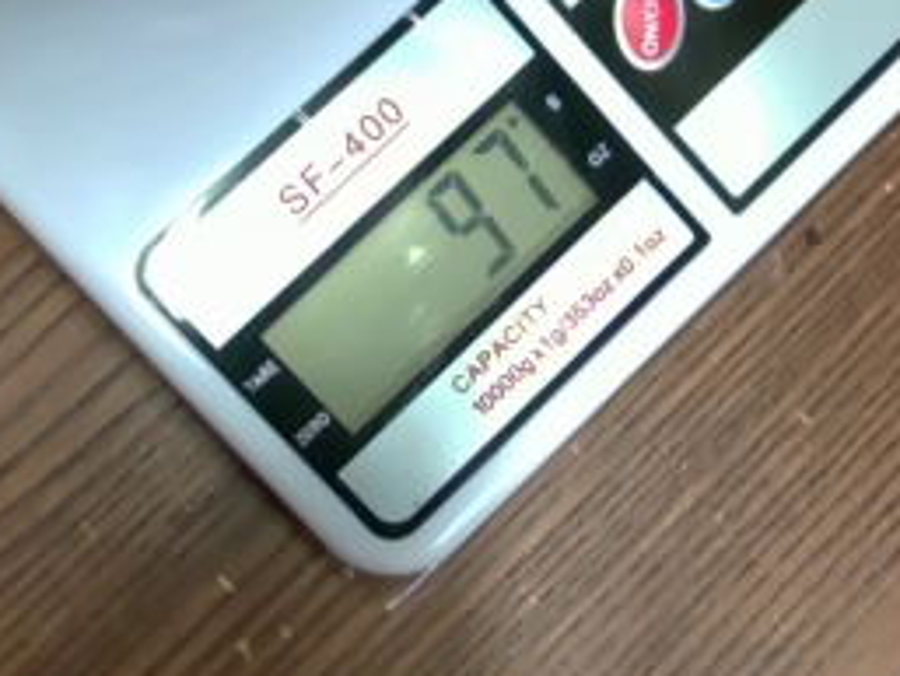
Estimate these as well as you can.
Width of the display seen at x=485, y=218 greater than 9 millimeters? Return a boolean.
true
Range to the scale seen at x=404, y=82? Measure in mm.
Close to 166 millimeters.
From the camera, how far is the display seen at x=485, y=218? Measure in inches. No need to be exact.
It's roughly 7 inches from the lens.
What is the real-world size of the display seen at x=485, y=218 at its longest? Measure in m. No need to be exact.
Somewhere around 0.05 meters.
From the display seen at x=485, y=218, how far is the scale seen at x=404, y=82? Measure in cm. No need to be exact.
I'd say 2 centimeters.
